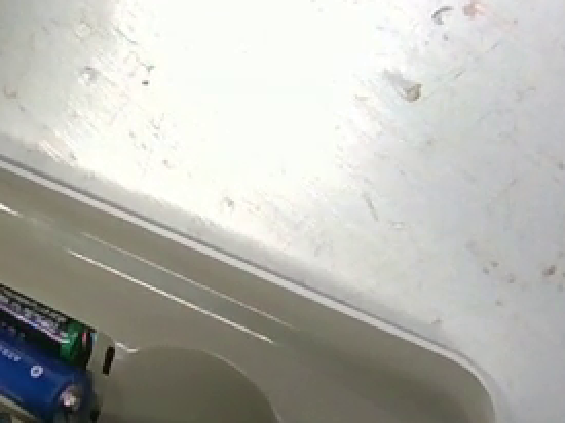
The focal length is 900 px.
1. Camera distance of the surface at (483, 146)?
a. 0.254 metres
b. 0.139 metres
b. 0.139 metres
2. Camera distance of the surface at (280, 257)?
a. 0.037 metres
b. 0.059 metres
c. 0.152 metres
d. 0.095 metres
c. 0.152 metres
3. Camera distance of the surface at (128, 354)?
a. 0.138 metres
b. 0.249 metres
a. 0.138 metres
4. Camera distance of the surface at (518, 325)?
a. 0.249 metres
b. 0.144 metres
b. 0.144 metres
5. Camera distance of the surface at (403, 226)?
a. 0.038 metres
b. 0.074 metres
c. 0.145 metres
c. 0.145 metres
